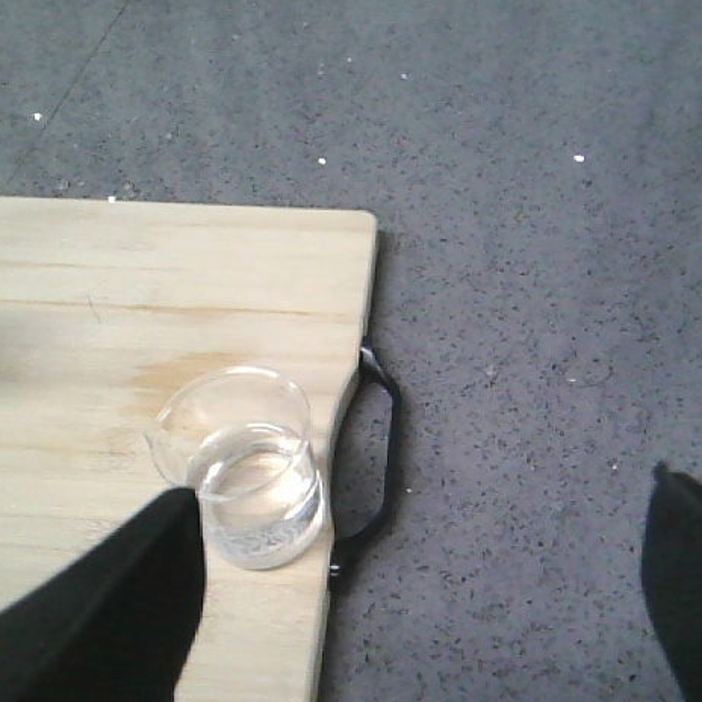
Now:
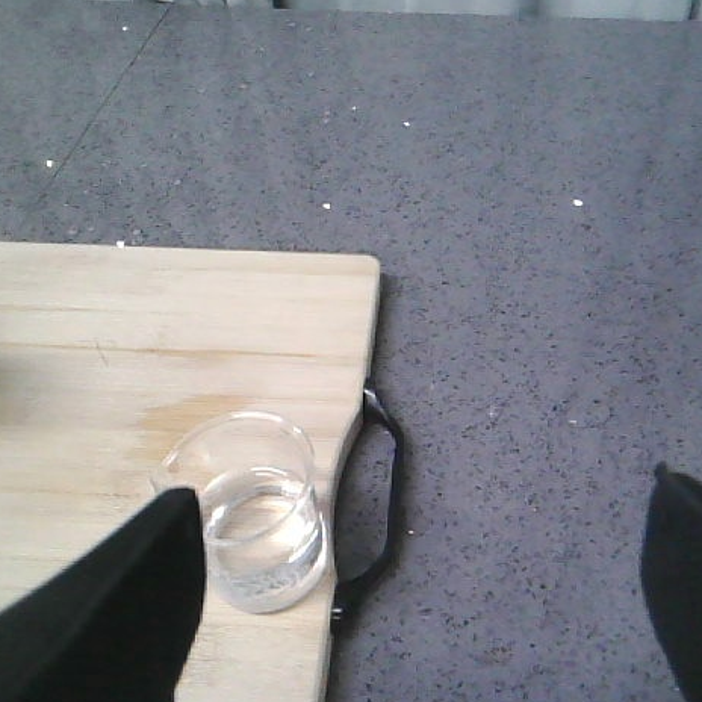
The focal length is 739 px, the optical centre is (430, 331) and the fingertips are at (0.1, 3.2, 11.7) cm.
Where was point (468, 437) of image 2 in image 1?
[466, 396]
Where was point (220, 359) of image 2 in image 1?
[214, 316]
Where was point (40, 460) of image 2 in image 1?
[33, 418]
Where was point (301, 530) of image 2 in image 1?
[298, 486]
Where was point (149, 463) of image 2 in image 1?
[143, 420]
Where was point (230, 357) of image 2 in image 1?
[225, 314]
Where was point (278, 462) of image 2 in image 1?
[275, 419]
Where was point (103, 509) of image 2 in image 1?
[98, 466]
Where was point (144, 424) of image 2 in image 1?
[138, 381]
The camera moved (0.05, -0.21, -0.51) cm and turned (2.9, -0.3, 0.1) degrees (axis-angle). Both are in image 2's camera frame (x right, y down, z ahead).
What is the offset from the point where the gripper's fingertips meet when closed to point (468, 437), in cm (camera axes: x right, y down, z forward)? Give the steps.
In image 1: (466, 396)
Lens distortion: small
With the camera's turn undone = (466, 396) rotated by (-2.9, 0.3, -0.1) degrees = (470, 434)
Disparity in y = 434 - 437 = -3 px, too small to triangulate
Depth ≈ 33.9 cm
Right of the camera = (x - centre x) · depth / focal length = (468 - 430) · 33.9 / 739 = 1.7 cm
Down from the camera = (y - centre y) · depth / focal length = (437 - 331) · 33.9 / 739 = 4.9 cm
Offset = (right, down, depth) - fingertips = (1.7, 4.9, 33.9) - (0.1, 3.2, 11.7) = (1.6, 1.7, 22.2) cm
Between the fingers? no
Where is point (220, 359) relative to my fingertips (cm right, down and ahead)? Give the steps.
In image 1: (214, 316)
Lens distortion: small
With the camera's turn undone = (214, 316) rotated by (-2.9, 0.3, -0.1) degrees = (218, 354)
Disparity in y = 354 - 359 = -5 px, too small to triangulate
Depth ≈ 34.7 cm
Right of the camera = (x - centre x) · depth / focal length = (220 - 430) · 34.7 / 739 = -9.9 cm
Down from the camera = (y - centre y) · depth / focal length = (359 - 331) · 34.7 / 739 = 1.3 cm
Offset = (right, down, depth) - fingertips = (-9.9, 1.3, 34.7) - (0.1, 3.2, 11.7) = (-10.0, -1.9, 23.0) cm
Between the fingers? no
